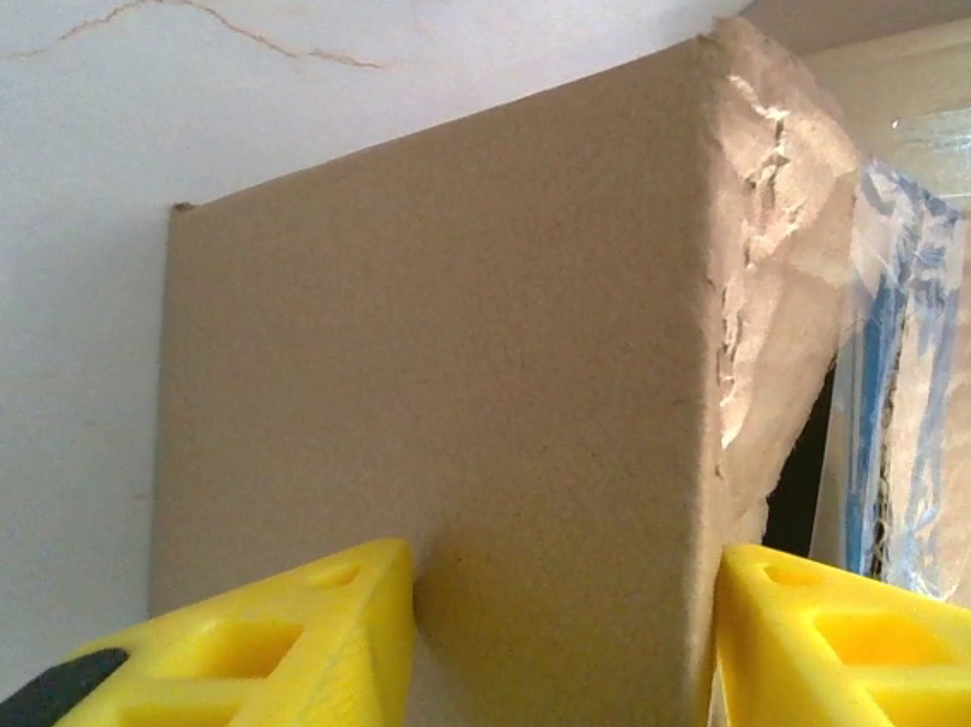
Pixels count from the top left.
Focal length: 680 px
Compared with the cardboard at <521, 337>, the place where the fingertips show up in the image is lower.
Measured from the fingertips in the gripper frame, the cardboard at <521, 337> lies 6 millimeters to the left, 29 millimeters up and 16 millimeters forward.
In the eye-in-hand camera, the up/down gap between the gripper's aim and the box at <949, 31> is 61 millimeters up.
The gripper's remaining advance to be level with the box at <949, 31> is 228 millimeters.
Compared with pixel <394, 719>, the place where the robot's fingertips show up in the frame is higher.
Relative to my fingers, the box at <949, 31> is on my right.
